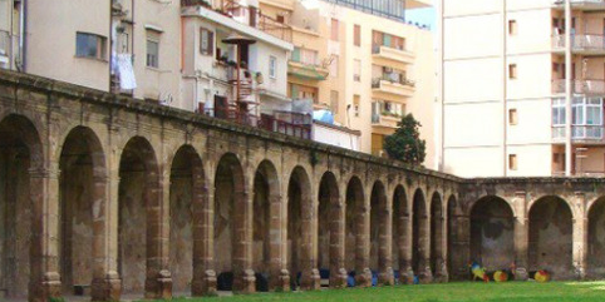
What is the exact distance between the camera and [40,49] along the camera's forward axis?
46.6 m

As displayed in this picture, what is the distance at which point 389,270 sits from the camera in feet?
184

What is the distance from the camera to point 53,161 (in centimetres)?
3356

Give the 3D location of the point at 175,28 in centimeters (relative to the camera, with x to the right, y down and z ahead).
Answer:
(-537, -518, 5521)

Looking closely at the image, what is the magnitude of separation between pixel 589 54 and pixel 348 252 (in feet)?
60.5

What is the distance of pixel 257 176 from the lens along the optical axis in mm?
49769

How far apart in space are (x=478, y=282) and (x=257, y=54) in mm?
15348

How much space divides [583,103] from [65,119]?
38.0 metres

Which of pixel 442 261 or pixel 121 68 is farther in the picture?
pixel 442 261

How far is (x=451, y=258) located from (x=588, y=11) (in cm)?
1461

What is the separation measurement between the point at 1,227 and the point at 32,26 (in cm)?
1124

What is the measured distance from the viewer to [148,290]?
126 feet

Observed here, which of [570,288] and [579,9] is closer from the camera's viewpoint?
[570,288]

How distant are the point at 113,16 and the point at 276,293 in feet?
46.4

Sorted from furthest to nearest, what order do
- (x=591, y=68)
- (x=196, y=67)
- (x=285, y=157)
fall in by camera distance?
(x=591, y=68), (x=196, y=67), (x=285, y=157)

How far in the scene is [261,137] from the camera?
146 ft

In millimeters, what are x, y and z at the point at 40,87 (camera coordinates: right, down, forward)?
(-6621, -1614, 33118)

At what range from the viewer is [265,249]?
47.0 m

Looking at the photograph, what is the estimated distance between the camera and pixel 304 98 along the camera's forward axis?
75.0 meters

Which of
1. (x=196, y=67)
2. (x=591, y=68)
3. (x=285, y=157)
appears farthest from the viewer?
(x=591, y=68)

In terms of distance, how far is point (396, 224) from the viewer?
61.0 meters

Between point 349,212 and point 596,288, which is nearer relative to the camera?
point 596,288

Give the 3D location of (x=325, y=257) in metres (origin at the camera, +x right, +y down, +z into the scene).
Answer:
(0.98, 4.51, 54.82)
